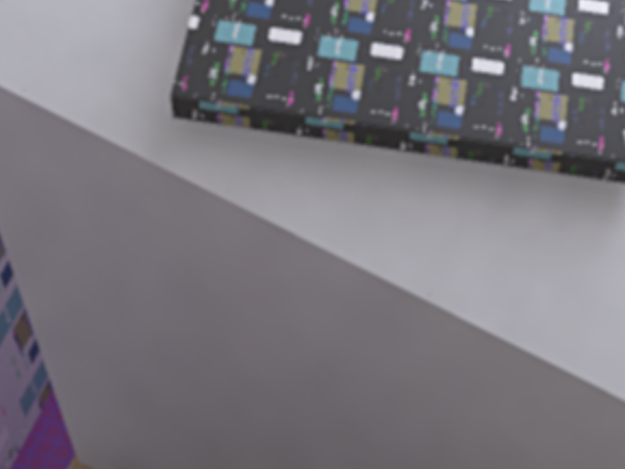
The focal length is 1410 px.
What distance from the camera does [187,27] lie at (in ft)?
2.540

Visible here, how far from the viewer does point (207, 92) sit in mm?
727

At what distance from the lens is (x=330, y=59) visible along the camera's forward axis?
0.740 meters

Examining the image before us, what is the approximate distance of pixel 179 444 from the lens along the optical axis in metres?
1.020
